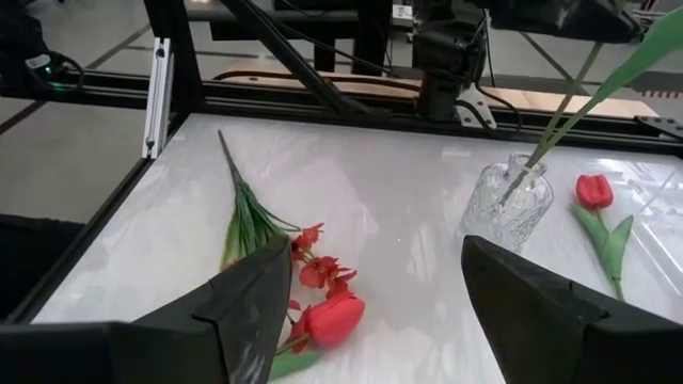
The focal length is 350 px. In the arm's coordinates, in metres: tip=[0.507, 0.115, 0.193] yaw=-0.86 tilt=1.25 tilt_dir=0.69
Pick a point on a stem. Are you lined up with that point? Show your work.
Stem: at (304, 336)
Spot straight below the gripper: below the image
Error right in the image: about -0.033 m
Error up in the image: about 0.059 m
Image right, in the arm's axes = (cos(yaw), sin(yaw)) = (cos(-0.86), sin(-0.86)) = (0.652, -0.758)
Image up, in the arm's axes = (-sin(yaw), cos(yaw)) = (0.758, 0.652)
Move = error right * image right + error up * image up = -0.033 * (0.652, -0.758) + 0.059 * (0.758, 0.652) = (0.023, 0.063) m
Goal = tip + move = (0.507, 0.115) + (0.023, 0.063) = (0.530, 0.178) m
Distance to move = sqrt(0.023^2 + 0.063^2) = 0.067 m
Lined up (within 0.02 m)? 0.067 >= 0.02, so no
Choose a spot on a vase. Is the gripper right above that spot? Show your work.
Vase: at (510, 198)
Spot straight below the gripper: below the image
Error right in the image: about 0.137 m
Error up in the image: about 0.154 m
Image right, in the arm's axes = (cos(yaw), sin(yaw)) = (cos(-0.86), sin(-0.86)) = (0.652, -0.758)
Image up, in the arm's axes = (-sin(yaw), cos(yaw)) = (0.758, 0.652)
Move = error right * image right + error up * image up = 0.137 * (0.652, -0.758) + 0.154 * (0.758, 0.652) = (0.206, -0.003) m
Goal = tip + move = (0.507, 0.115) + (0.206, -0.003) = (0.713, 0.112) m
Distance to move = sqrt(0.206^2 + (-0.003)^2) = 0.206 m
Lined up (within 0.02 m)? 0.206 >= 0.02, so no
